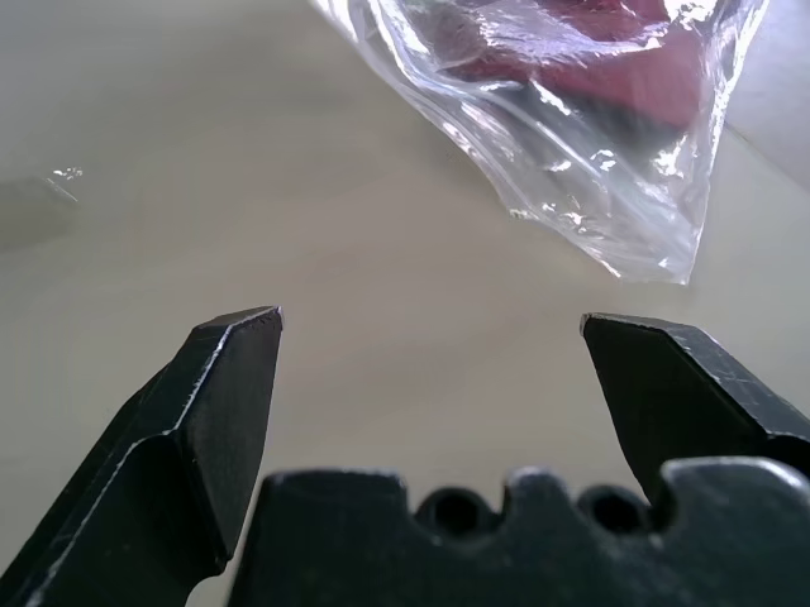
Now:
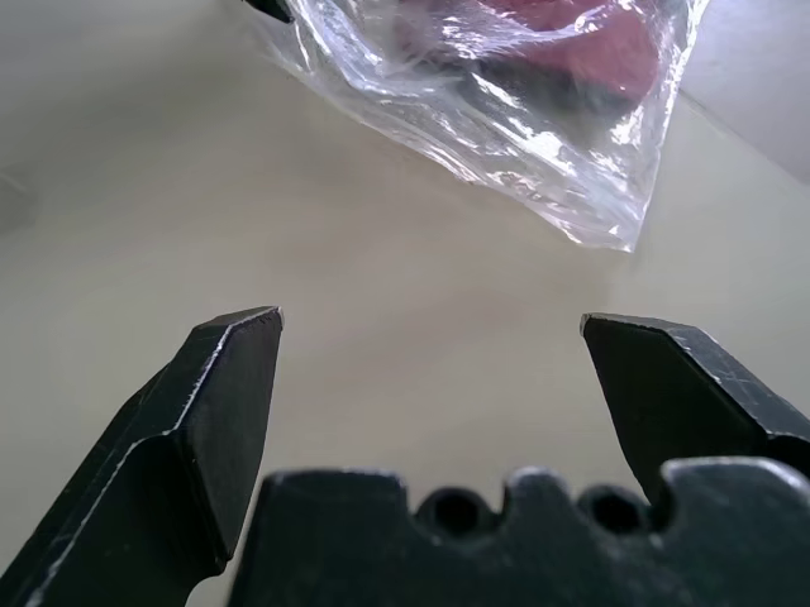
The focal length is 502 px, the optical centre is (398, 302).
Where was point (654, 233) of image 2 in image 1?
[703, 268]
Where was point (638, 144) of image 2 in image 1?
[685, 174]
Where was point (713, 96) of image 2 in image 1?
[760, 129]
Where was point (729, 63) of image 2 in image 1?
[776, 95]
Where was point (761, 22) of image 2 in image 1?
out of view
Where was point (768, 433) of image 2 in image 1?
on the gripper
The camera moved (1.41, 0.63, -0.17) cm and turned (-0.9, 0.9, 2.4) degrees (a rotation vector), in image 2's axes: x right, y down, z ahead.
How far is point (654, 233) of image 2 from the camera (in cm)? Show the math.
Same point in image 1: (703, 268)
Lens distortion: small
Without the rotation = (703, 268) rotated by (0.9, -0.9, -2.4) degrees = (691, 248)
Disparity in x = 691 − 654 = 37 px
Pixels from centre = 691 − 398 = 293 px
Depth = (focal length × move right − pixels from centre × move ahead) ÷ disparity = (502 × 1.41 − 293 × (-0.17)) ÷ 37 = (707.82 − (-49.81)) ÷ 37 = 757.63 ÷ 37 = 20.5 cm
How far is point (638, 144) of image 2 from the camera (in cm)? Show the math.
Same point in image 1: (685, 174)
Lens distortion: small
Without the rotation = (685, 174) rotated by (0.9, -0.9, -2.4) degrees = (670, 155)
Disparity in x = 670 − 638 = 32 px
Pixels from centre = 670 − 398 = 272 px
Depth = (focal length × move right − pixels from centre × move ahead) ÷ disparity = (502 × 1.41 − 272 × (-0.17)) ÷ 32 = (707.82 − (-46.24)) ÷ 32 = 754.06 ÷ 32 = 23.6 cm
